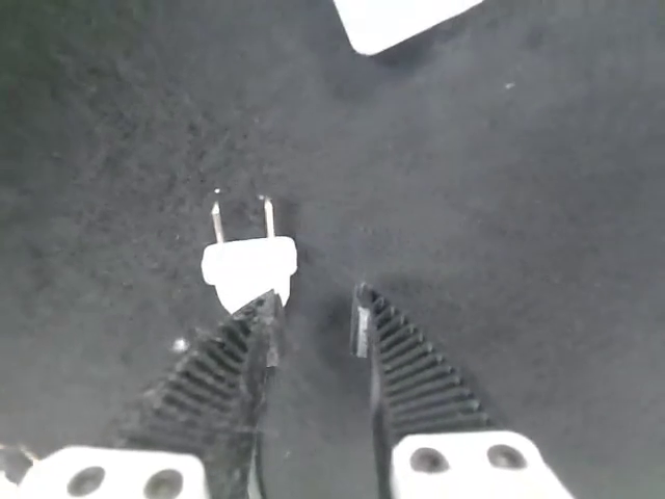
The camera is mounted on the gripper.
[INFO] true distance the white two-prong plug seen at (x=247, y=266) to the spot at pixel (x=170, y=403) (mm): 51
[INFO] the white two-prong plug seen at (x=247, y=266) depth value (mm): 133
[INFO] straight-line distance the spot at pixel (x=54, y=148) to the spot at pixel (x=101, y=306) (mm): 45
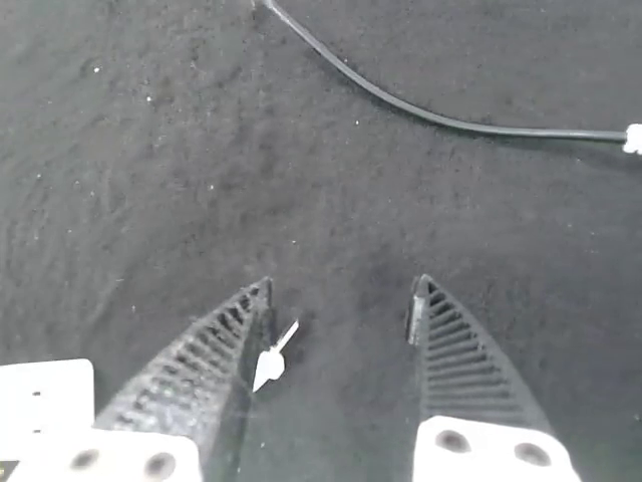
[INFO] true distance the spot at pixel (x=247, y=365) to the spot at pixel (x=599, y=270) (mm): 110
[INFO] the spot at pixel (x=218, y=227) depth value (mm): 166
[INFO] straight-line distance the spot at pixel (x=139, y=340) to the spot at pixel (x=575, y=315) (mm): 145
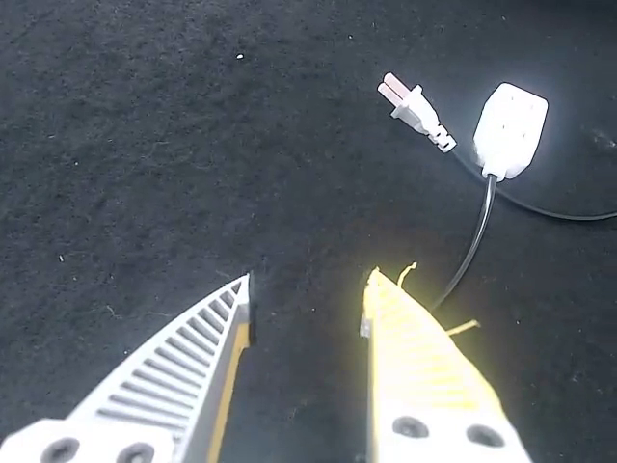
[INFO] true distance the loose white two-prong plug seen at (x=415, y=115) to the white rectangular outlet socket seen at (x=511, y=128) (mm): 55
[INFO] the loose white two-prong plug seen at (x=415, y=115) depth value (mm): 249
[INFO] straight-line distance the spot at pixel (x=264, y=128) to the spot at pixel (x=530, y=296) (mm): 166
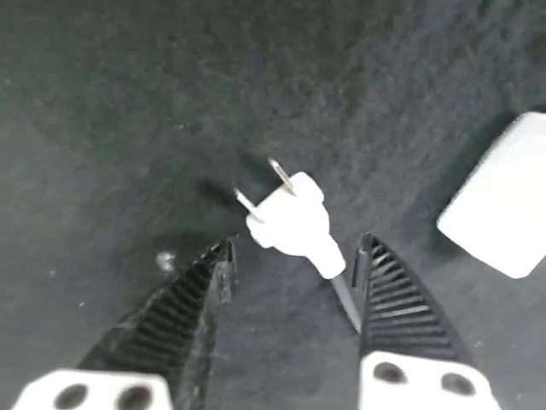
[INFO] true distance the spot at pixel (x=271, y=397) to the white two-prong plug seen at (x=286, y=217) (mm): 102
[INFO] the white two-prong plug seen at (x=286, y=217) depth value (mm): 120
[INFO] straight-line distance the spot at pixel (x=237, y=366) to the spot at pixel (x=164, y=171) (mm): 93
